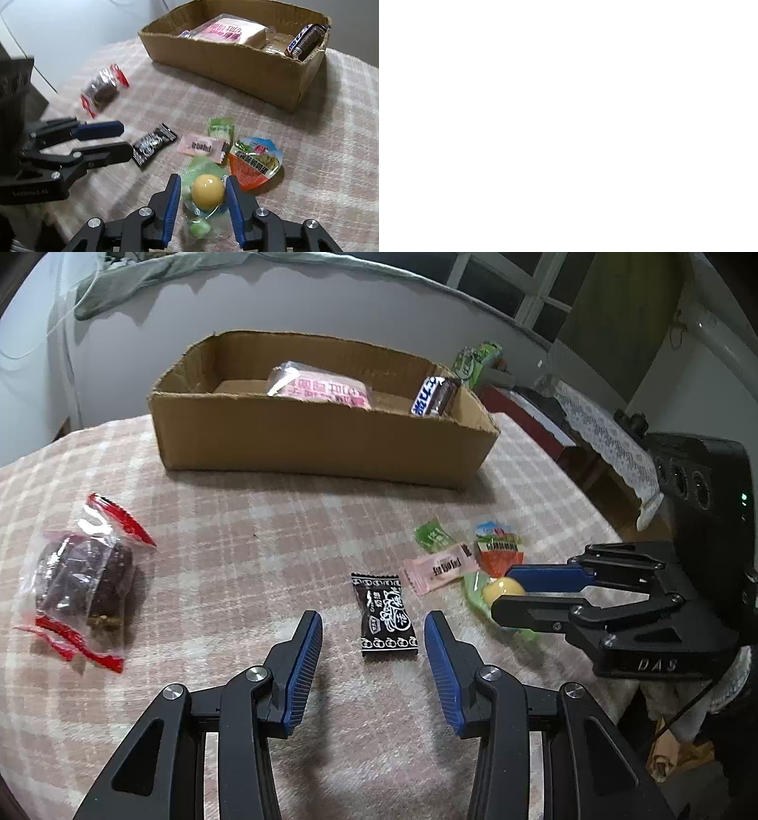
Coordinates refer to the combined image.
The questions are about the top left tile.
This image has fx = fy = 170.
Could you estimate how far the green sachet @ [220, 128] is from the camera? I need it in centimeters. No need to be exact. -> Maybe 16 centimeters.
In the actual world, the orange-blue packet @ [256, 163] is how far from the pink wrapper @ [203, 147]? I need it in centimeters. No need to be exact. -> Approximately 5 centimeters.
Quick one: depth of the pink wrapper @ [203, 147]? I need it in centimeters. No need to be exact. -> The camera is 16 centimeters from the pink wrapper @ [203, 147].
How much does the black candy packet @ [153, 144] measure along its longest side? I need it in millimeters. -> 51 millimeters or so.
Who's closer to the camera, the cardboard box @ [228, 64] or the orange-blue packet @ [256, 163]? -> the orange-blue packet
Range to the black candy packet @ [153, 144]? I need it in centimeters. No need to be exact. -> About 16 centimeters.
